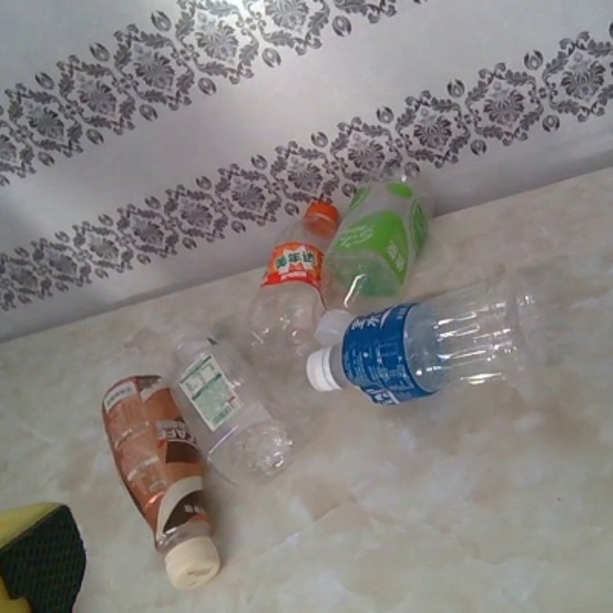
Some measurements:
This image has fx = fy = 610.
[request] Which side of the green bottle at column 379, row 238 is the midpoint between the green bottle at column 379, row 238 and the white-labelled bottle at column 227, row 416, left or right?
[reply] left
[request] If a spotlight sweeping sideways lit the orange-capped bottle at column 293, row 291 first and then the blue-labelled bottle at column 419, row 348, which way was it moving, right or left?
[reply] right
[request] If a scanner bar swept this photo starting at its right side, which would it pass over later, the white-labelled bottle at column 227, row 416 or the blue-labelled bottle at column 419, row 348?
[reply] the white-labelled bottle
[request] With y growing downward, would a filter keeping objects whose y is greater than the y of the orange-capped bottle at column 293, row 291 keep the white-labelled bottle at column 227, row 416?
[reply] yes
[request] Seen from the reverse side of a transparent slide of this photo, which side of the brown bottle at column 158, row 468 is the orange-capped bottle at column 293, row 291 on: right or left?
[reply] left
